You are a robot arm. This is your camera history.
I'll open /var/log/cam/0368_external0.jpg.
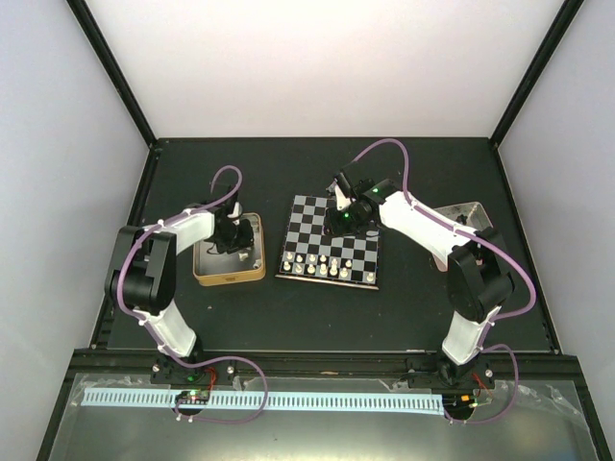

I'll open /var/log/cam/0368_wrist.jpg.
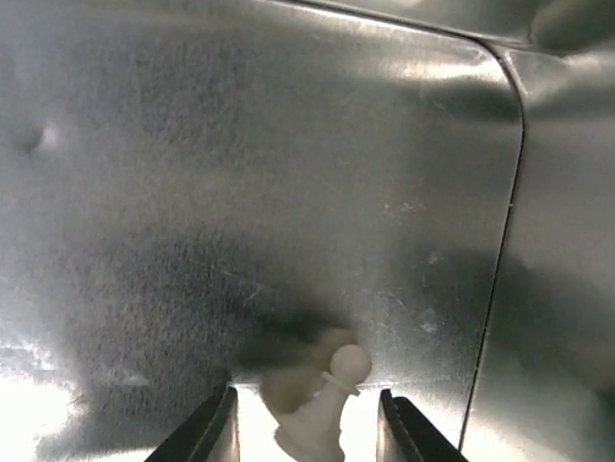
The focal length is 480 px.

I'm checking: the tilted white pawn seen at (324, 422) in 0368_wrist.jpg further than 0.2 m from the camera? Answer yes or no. no
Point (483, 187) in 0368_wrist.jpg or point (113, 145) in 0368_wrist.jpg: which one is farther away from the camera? I think point (483, 187) in 0368_wrist.jpg.
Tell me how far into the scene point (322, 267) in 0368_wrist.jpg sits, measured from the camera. Roughly 0.098 m.
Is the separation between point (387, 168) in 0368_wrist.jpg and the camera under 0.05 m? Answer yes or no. no
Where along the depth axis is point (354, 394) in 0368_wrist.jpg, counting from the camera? The camera is 0.104 m from point (354, 394) in 0368_wrist.jpg.
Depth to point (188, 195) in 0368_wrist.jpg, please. The depth is 0.086 m.
